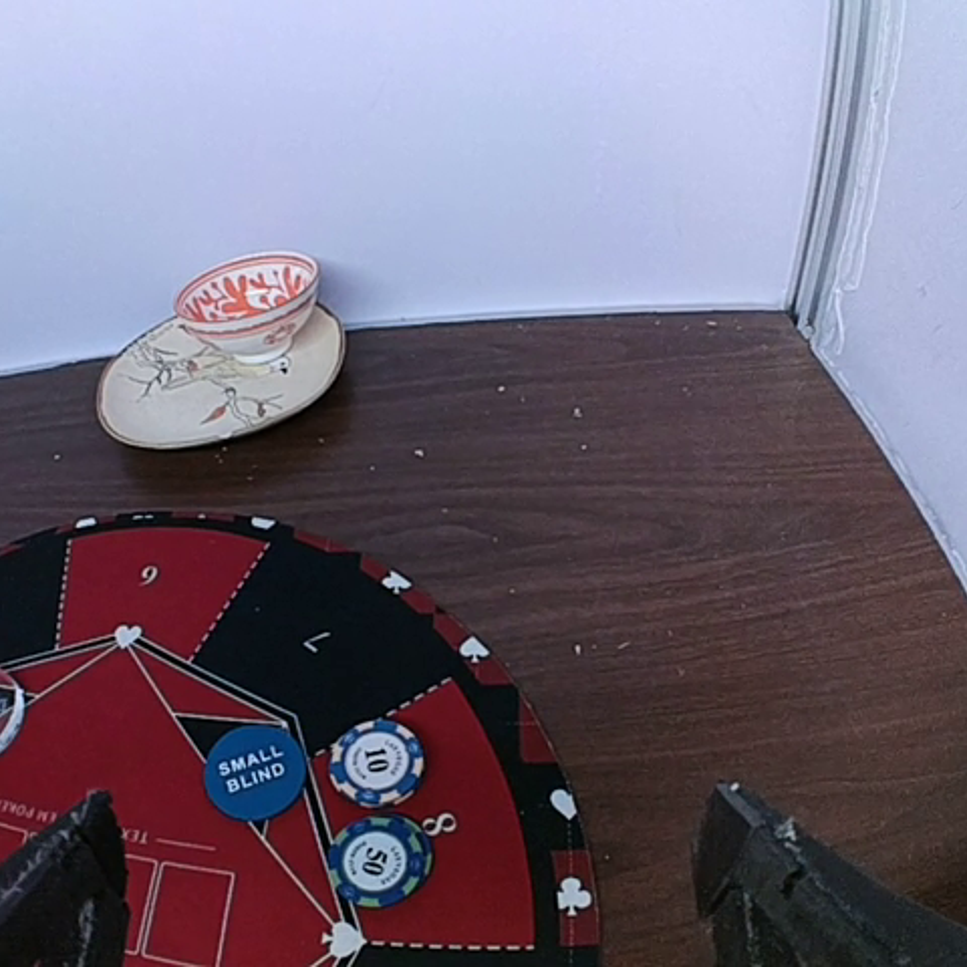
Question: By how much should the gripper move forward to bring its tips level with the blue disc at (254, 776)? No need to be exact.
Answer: 145 millimeters

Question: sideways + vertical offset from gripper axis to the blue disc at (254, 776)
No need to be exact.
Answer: left by 70 millimeters and down by 152 millimeters

